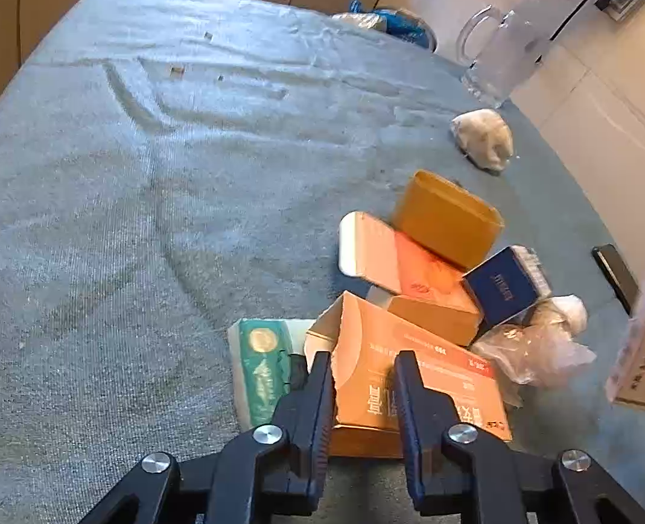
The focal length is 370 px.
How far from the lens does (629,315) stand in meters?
0.315

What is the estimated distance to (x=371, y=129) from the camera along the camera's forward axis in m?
0.302

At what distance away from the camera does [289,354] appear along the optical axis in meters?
0.138

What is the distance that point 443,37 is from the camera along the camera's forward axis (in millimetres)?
904

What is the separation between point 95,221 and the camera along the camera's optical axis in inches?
6.38

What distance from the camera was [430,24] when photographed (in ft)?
3.131

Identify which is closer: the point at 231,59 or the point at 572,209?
the point at 231,59

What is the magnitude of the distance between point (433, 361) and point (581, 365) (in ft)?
0.331

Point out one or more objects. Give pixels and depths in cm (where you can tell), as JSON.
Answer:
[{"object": "black phone", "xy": [613, 269], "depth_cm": 34.3}, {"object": "glass pitcher", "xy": [501, 46]}, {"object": "green packet", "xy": [263, 366], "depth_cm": 13.3}, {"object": "orange box", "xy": [429, 384]}, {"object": "blue box", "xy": [501, 284], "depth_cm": 18.1}, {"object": "grey-clothed table", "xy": [127, 227], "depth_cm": 16.8}]

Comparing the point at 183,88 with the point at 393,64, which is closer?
the point at 183,88

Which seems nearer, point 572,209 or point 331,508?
point 331,508

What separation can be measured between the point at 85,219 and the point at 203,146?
8.8 cm

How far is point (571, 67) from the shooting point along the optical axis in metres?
0.557

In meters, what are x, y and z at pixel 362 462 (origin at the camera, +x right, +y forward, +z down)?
(0.016, 0.143, 0.087)

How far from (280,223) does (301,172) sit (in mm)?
49

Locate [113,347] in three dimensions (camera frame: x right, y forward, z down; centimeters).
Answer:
(-8.8, 13.5, 3.5)

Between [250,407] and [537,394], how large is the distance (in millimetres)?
183

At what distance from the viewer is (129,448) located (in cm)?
11.4
